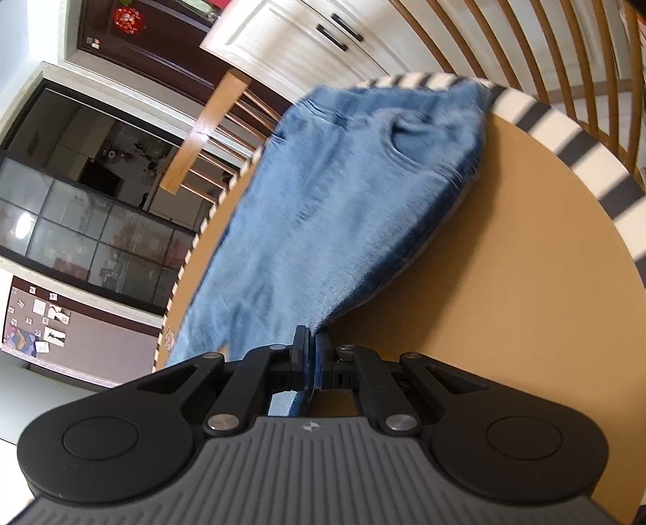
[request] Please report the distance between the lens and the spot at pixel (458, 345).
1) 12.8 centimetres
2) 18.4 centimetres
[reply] 2
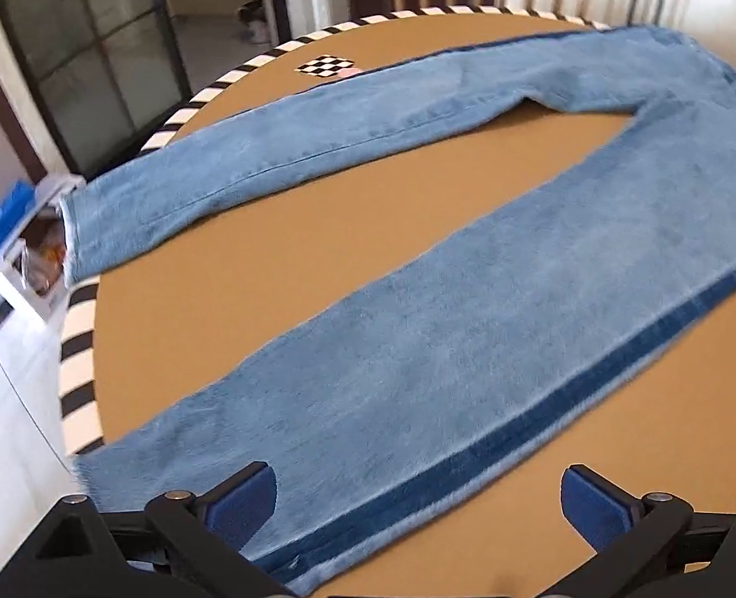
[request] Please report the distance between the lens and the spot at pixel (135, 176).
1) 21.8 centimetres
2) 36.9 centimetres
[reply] 2
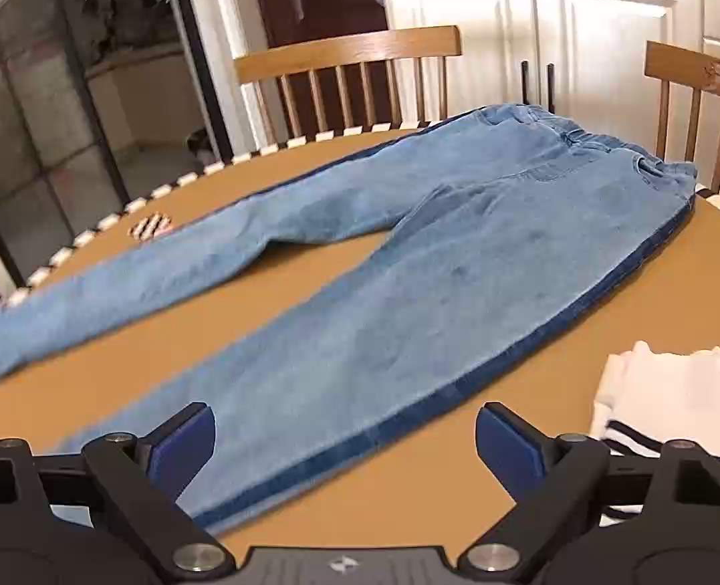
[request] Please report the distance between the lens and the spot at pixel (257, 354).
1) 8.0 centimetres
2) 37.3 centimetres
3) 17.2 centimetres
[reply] 2
